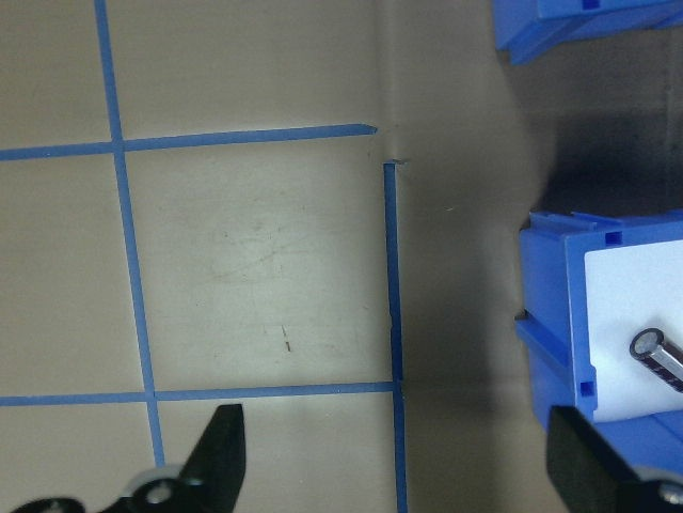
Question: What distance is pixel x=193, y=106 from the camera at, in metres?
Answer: Around 0.437 metres.

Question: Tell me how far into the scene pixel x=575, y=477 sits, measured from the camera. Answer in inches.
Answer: About 4.8 inches.

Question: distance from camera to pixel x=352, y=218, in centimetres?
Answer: Looks like 44.7 centimetres.

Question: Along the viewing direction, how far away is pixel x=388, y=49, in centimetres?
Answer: Roughly 42.2 centimetres from the viewpoint.

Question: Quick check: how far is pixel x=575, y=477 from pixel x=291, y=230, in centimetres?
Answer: It's about 35.5 centimetres.

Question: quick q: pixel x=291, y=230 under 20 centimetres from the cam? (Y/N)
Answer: N

